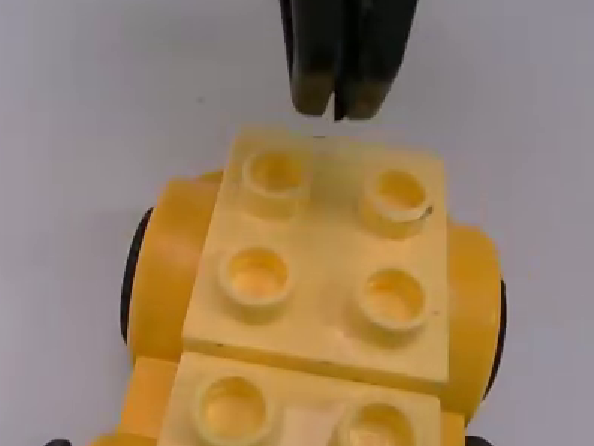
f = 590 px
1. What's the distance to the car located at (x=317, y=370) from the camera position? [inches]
~2.7 in
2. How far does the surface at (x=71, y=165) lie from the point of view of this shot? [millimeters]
~145 mm
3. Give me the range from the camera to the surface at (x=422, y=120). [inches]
~6.3 in
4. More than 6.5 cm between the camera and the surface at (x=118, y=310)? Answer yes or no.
Yes
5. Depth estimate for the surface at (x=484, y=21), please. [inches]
~7.5 in
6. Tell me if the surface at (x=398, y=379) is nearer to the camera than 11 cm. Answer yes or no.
Yes
